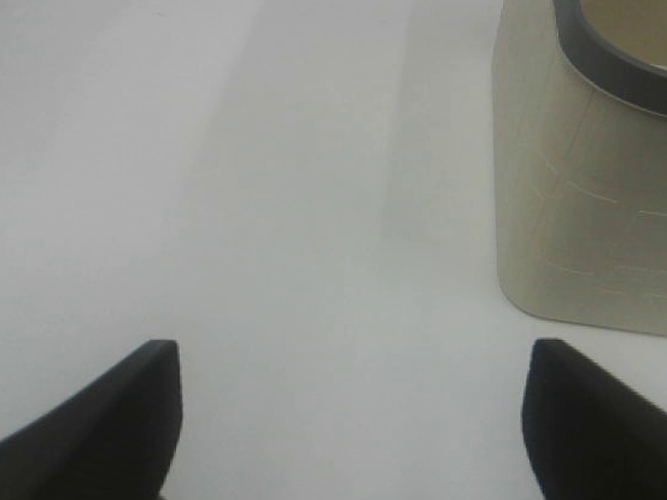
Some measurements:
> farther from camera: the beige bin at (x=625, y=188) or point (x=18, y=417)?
Point (x=18, y=417) is further.
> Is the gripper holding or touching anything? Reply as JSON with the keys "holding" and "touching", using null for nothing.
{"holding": null, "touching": null}
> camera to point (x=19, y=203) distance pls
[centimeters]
Roughly 46.2 centimetres.
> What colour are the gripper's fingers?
Black or dark grey
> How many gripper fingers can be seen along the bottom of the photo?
Two gripper fingers can be seen.
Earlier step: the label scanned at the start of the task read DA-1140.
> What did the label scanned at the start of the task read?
The label read DA-1140.
